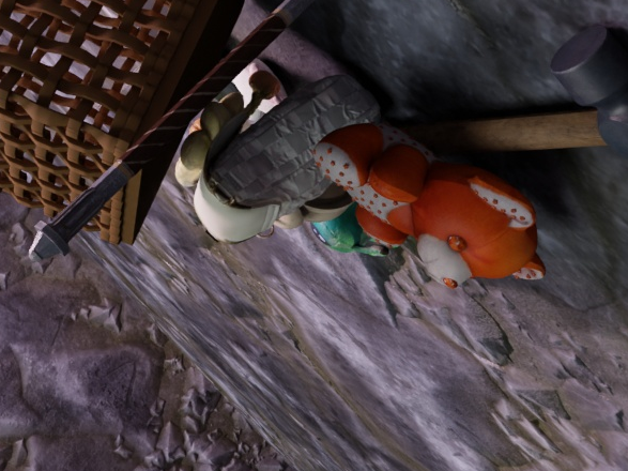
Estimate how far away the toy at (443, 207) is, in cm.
75.0
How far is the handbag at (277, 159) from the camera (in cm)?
84.7
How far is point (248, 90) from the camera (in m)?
0.94
